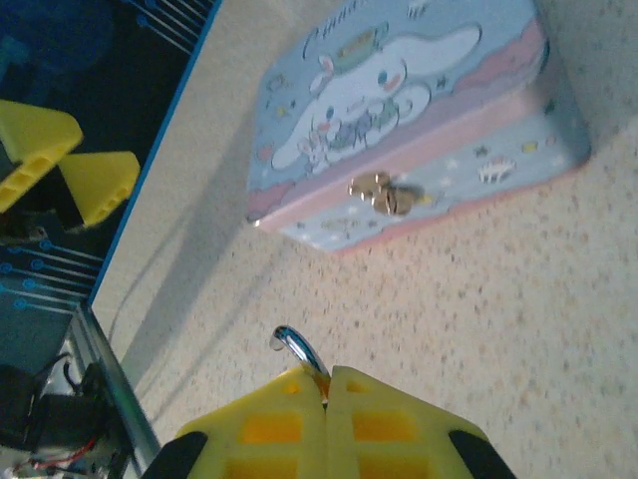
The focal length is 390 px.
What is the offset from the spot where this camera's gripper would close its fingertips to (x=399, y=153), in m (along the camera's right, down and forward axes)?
(0.033, -0.074, 0.075)

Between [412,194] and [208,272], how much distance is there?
0.885 ft

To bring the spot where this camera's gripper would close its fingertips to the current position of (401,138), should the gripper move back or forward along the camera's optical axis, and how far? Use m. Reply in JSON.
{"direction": "forward", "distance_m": 0.073}

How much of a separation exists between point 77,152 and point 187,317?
0.462 metres

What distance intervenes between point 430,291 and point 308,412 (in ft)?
0.533

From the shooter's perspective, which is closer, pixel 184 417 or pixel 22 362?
pixel 184 417

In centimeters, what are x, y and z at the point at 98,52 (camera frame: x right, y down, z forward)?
(-38.2, -32.9, 66.4)

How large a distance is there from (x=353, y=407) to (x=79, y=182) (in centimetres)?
30.4

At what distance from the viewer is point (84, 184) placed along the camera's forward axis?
0.971 ft

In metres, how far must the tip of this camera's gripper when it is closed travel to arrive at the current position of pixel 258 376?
0.222

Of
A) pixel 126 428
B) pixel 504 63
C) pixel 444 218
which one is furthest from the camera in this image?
pixel 126 428

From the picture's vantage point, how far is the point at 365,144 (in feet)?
0.595

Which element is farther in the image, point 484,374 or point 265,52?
point 265,52

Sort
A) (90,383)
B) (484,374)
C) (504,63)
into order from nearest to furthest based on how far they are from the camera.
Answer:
(504,63) < (484,374) < (90,383)

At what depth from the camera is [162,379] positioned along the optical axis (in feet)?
1.331

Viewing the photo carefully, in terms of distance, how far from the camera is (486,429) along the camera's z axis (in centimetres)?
17.6

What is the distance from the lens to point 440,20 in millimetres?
171

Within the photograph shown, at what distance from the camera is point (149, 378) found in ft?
1.406

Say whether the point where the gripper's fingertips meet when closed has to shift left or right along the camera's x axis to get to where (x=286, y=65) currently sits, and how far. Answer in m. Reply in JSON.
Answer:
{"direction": "left", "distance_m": 0.024}

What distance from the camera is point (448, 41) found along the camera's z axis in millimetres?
164

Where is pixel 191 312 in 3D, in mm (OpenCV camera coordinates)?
(-134, 72, 406)

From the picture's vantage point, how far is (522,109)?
0.476 ft

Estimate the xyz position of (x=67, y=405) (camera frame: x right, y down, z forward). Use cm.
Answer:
(-28.4, 18.2, 43.3)

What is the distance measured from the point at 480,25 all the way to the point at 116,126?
71.4cm

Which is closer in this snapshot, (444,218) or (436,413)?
(436,413)

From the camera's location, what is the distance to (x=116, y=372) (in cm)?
50.0
